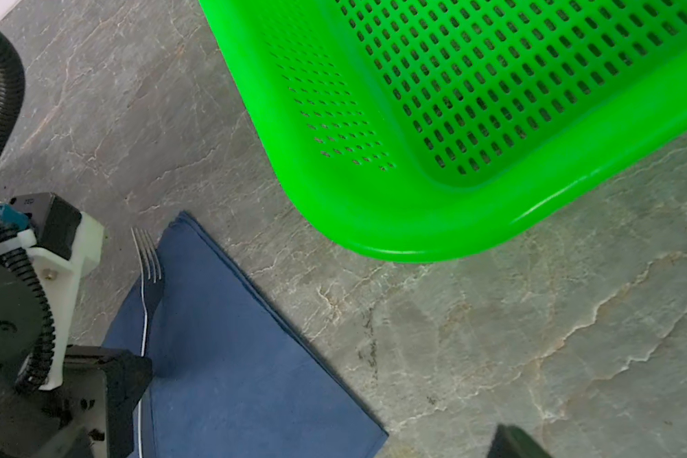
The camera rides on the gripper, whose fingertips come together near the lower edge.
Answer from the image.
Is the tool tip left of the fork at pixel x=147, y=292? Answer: No.
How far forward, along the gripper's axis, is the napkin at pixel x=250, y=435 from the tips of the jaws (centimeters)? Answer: Around 12.8 cm forward.
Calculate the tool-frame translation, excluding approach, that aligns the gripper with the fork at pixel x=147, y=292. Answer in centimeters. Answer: The gripper should go 10.5 cm left and 13.8 cm down.
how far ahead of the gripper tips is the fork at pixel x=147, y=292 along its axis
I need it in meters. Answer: Roughly 0.222 m ahead of the tips.
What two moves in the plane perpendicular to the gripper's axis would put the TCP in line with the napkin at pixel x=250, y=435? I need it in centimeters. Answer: Shift 2.1 cm left and 16.6 cm down.
